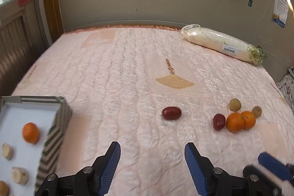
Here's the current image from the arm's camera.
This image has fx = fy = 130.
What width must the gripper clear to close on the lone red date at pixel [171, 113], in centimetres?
2.0cm, roughly.
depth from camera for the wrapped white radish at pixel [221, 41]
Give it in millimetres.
About 318mm.
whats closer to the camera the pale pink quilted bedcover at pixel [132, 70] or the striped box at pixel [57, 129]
The striped box, I think.
